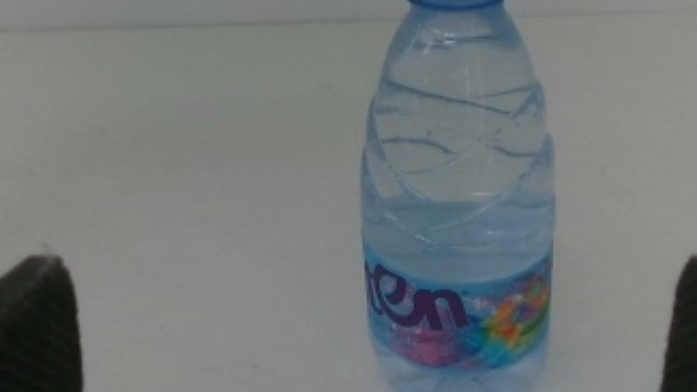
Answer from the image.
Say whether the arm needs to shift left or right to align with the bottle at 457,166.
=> Right
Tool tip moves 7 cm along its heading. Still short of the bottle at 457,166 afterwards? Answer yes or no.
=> Yes
